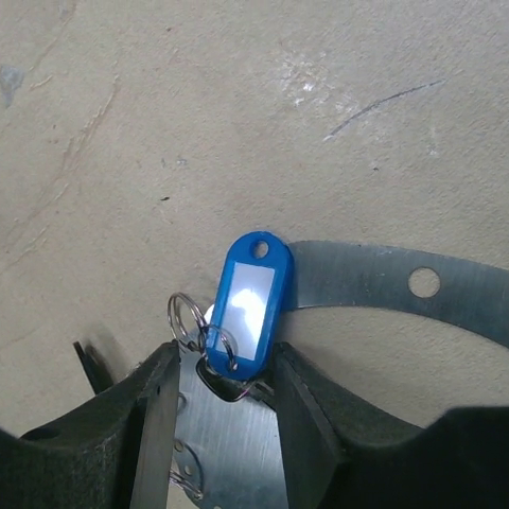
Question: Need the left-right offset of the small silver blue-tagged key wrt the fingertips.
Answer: right 1.0 cm

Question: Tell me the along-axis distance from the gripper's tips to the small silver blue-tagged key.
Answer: 1.6 cm

